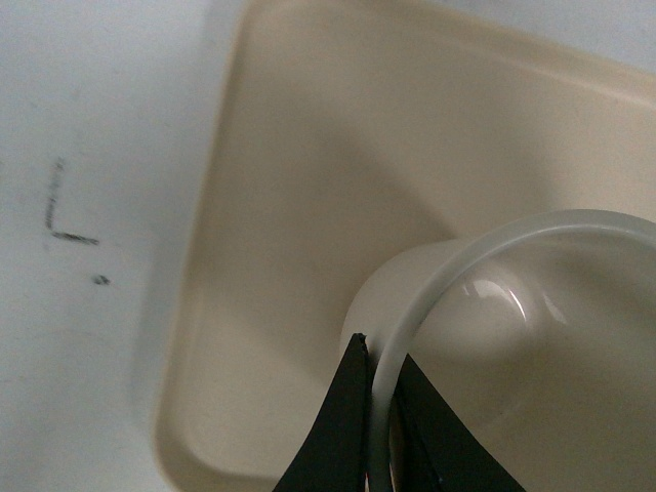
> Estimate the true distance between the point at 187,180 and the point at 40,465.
It comes to 11.8 cm.
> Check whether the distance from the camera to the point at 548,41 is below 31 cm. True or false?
true
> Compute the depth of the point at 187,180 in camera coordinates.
I'd say 16.1 cm.
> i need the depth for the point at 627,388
Close to 12.9 cm.
